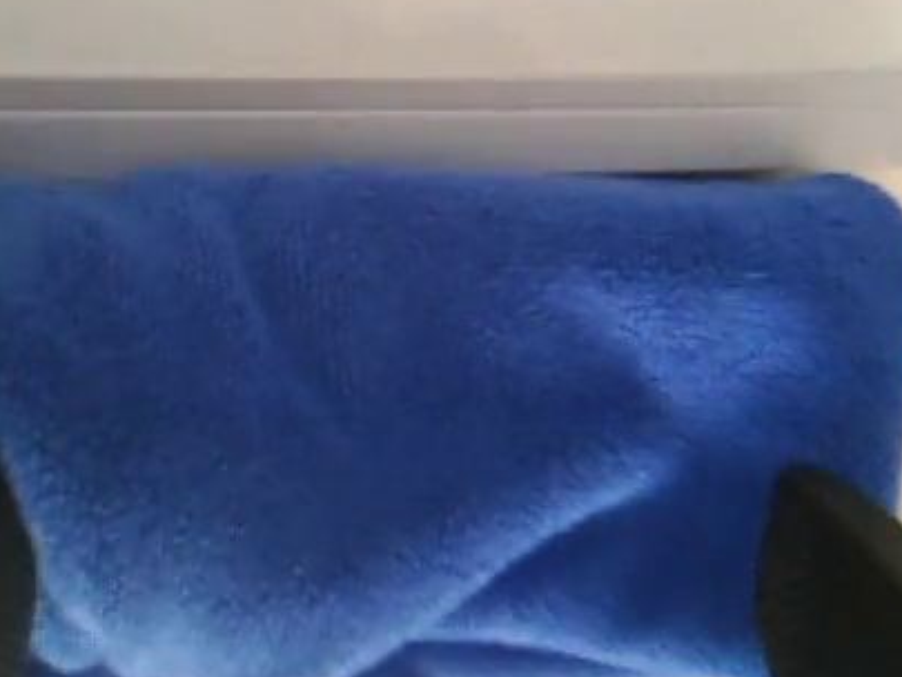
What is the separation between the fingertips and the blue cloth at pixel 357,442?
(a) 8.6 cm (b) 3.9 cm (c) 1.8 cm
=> c
